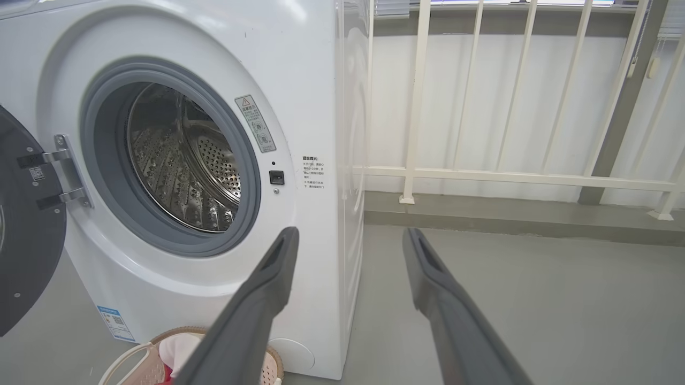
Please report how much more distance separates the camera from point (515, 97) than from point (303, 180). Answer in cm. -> 74.0
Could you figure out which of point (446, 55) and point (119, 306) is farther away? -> point (446, 55)
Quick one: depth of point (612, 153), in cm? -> 120.1
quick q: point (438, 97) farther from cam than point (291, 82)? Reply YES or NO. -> YES
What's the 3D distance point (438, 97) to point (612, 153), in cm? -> 87.5
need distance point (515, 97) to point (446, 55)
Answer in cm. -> 35.6
